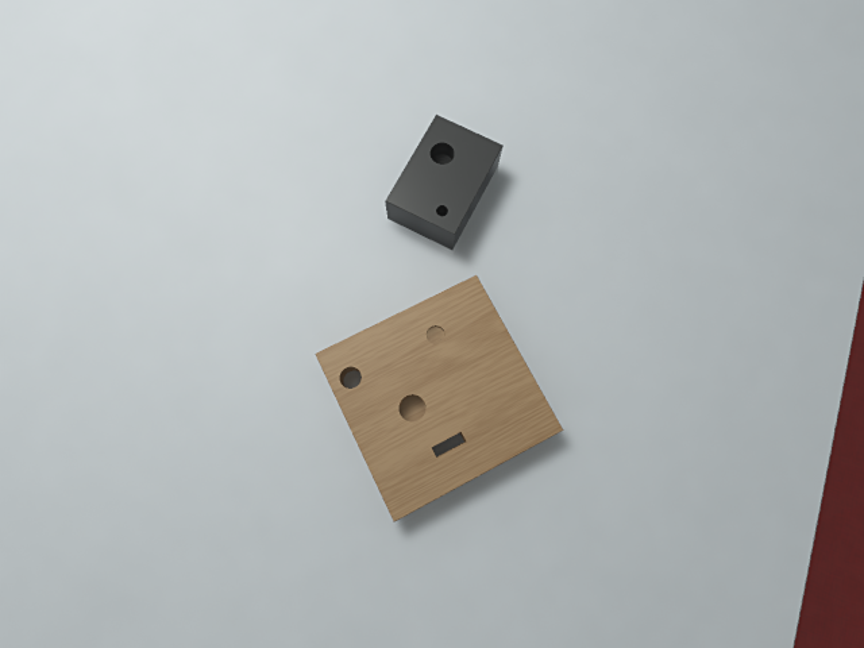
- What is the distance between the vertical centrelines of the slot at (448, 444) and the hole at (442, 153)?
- 18.3 cm
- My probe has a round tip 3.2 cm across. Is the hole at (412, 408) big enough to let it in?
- No
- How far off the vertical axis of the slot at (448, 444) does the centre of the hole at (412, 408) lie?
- 3.0 cm
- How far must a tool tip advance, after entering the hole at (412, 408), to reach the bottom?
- 1.1 cm
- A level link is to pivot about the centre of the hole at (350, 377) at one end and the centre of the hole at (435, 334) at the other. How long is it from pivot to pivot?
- 5.7 cm
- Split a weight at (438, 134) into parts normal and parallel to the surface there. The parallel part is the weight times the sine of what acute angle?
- 0 degrees
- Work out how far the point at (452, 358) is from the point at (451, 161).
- 12.7 cm
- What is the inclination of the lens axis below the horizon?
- 76 degrees
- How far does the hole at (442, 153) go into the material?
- 1.3 cm
